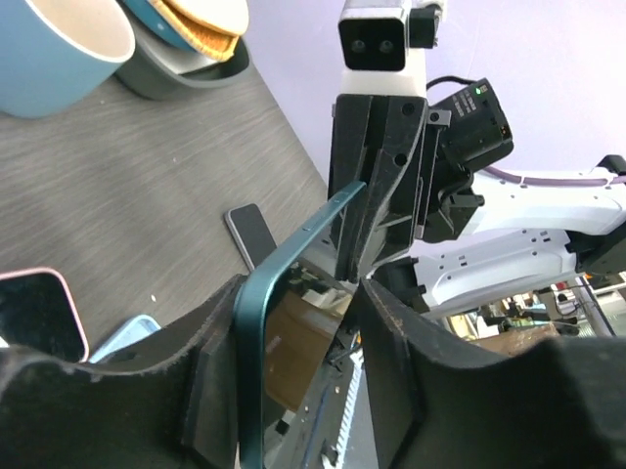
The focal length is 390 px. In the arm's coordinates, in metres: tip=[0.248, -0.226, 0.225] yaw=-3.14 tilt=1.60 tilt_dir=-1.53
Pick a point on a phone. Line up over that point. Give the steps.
Phone: pixel (40, 319)
Spot straight below the gripper: (42, 401)
Offset right in the picture: about -0.026 m
Offset up in the picture: about 0.042 m
Picture right, in the arm's axes = (cos(yaw), sin(yaw)) = (cos(-3.14), sin(-3.14)) = (-1.000, -0.002)
Picture up, in the arm's axes = (-sin(yaw), cos(yaw)) = (0.002, -1.000)
Move = offset right * picture right + offset up * picture up = -0.026 * (-1.000, -0.002) + 0.042 * (0.002, -1.000) = (0.026, -0.042) m
New position = tip + move = (0.248, -0.226) + (0.026, -0.042) = (0.274, -0.268) m
Length of the move = sqrt(0.026^2 + (-0.042)^2) = 0.049 m
Lined up before the move (within 0.02 m)? 0.049 >= 0.02, so no
